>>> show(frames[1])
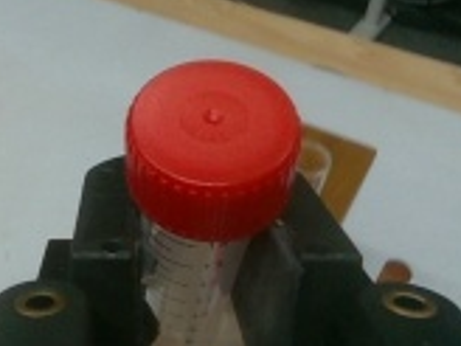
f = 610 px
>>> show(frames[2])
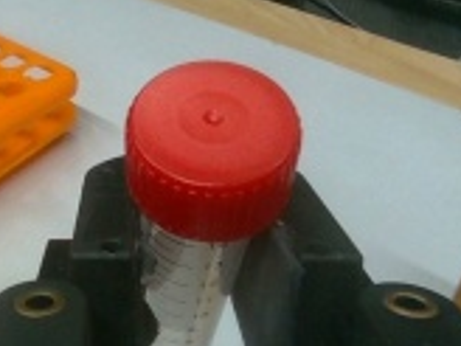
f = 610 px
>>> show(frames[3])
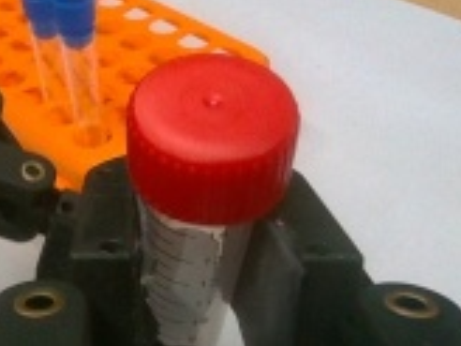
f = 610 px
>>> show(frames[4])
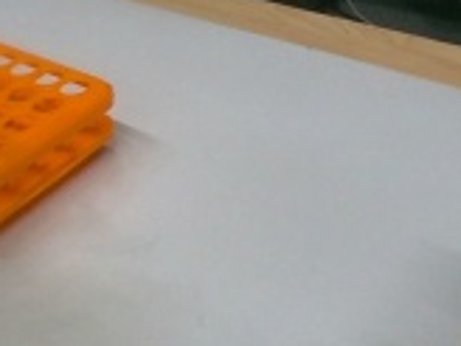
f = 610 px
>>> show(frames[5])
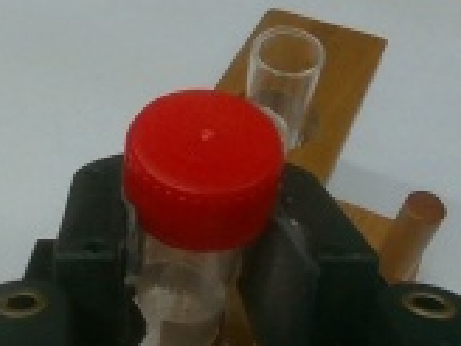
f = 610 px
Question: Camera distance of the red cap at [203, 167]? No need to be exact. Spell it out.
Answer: seven centimetres

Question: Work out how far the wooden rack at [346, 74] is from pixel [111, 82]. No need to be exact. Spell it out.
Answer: fifteen centimetres

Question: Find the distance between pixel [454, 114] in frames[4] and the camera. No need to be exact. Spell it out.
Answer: forty-one centimetres

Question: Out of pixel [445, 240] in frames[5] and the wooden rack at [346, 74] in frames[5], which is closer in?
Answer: the wooden rack at [346, 74] in frames[5]

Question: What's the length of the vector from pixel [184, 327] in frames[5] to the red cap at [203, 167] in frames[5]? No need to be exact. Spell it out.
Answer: four centimetres

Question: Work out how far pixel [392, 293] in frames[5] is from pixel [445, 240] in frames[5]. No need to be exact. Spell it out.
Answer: eighteen centimetres

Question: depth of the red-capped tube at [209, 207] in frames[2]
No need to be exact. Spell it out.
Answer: seven centimetres

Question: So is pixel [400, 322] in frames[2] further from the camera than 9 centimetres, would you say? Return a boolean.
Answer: false

